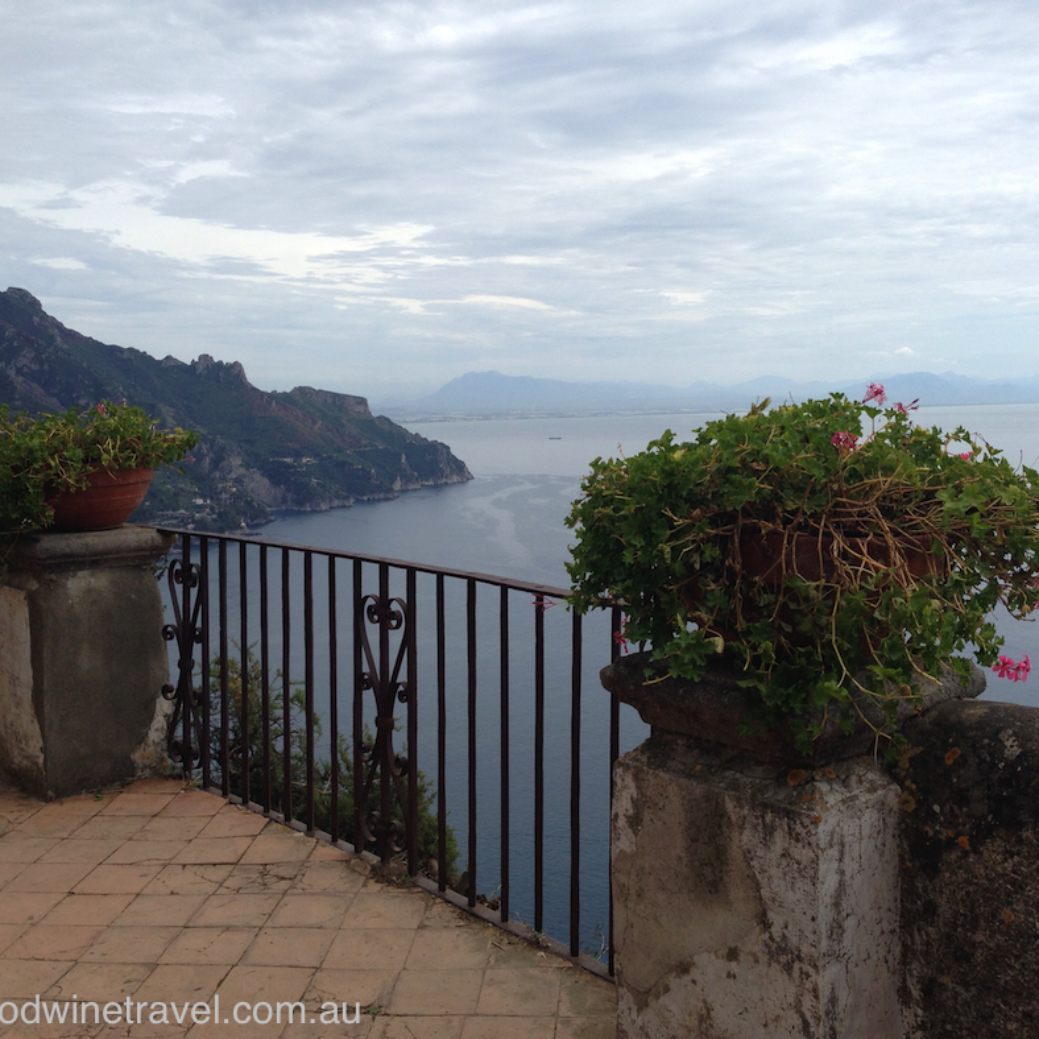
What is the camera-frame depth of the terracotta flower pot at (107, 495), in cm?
343.0
